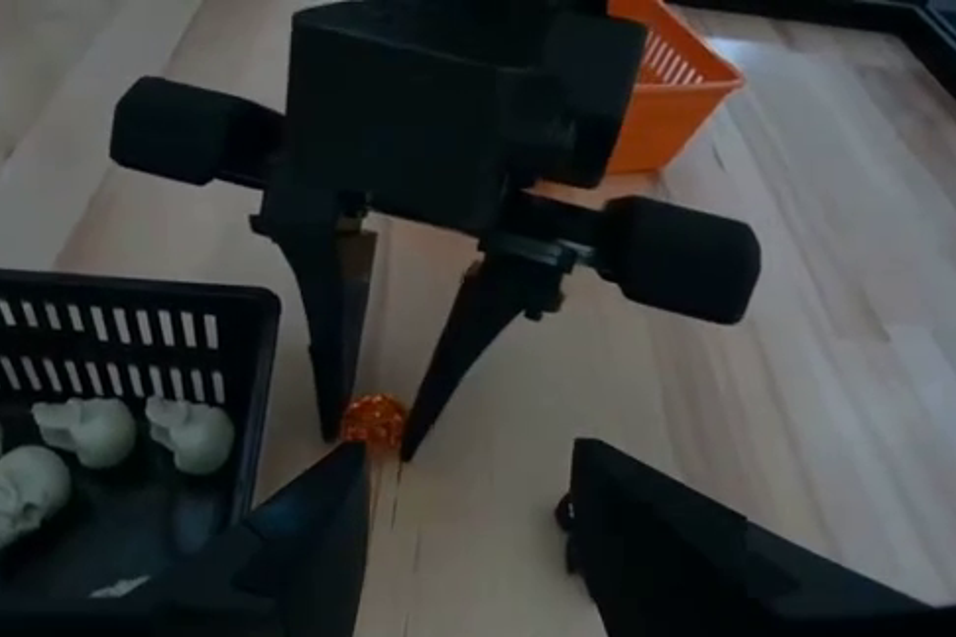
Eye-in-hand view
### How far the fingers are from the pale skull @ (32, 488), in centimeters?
14.4 centimeters

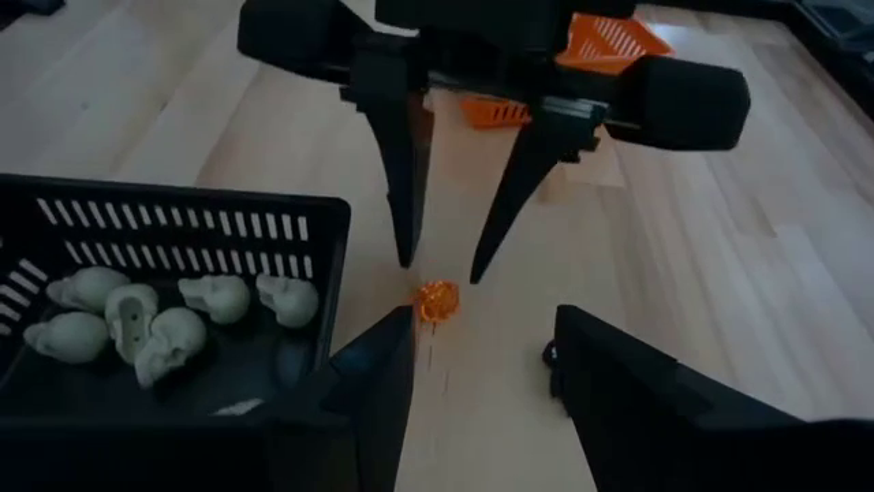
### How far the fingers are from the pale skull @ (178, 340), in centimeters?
14.4 centimeters

